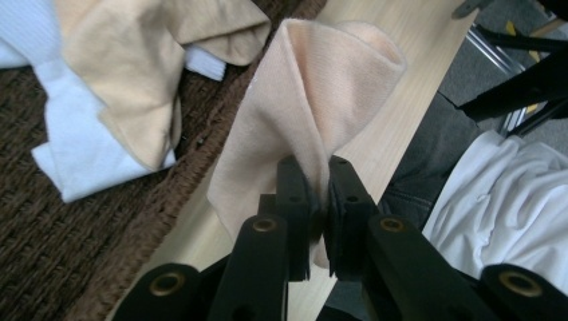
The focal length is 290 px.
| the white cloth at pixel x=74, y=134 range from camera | 0.203 m |
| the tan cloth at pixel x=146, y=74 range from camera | 0.204 m |
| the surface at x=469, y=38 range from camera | 1.151 m |
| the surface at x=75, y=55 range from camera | 0.190 m |
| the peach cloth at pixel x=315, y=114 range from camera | 0.091 m |
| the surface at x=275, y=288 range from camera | 0.053 m |
